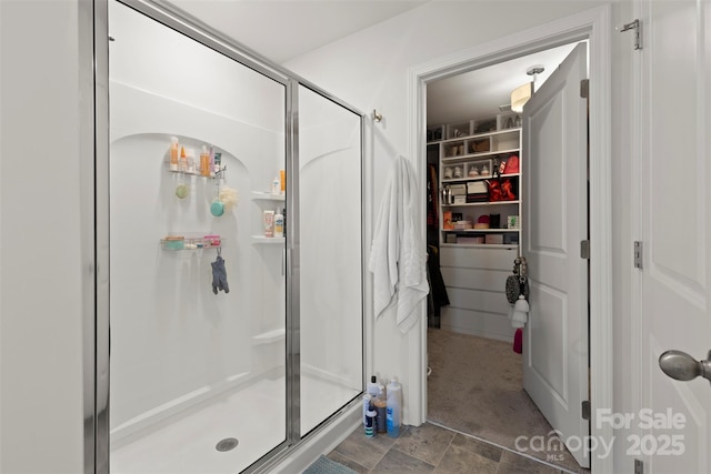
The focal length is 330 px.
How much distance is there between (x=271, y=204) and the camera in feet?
7.16

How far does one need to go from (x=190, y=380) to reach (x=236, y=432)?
1.61 feet

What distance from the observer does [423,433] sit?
1.90 metres

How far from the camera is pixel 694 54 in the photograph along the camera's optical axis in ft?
2.33

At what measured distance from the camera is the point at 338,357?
2219 mm

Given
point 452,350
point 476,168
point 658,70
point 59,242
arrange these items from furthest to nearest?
point 476,168, point 452,350, point 658,70, point 59,242

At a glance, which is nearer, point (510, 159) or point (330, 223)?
point (330, 223)

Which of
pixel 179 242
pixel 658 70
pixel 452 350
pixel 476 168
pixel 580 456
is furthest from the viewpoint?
pixel 476 168

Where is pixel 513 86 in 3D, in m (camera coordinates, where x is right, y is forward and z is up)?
(1.49, 3.15, 1.42)

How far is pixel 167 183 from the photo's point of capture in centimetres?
200

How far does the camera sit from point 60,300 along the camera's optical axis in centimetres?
78

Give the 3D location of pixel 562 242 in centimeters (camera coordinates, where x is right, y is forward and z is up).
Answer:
(108, 175, -3)

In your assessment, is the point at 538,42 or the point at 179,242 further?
the point at 179,242

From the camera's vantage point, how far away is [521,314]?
221cm

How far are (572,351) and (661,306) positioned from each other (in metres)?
0.90

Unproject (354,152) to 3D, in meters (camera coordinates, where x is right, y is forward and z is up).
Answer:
(0.00, 2.19, 0.55)

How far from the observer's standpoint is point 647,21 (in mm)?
1022

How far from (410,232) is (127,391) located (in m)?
1.76

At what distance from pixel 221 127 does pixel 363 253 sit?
1.28 metres

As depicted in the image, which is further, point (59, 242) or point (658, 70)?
point (658, 70)

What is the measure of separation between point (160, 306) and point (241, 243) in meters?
0.62

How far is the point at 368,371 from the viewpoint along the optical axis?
2.16m

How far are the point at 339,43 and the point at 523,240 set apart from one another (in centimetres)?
187
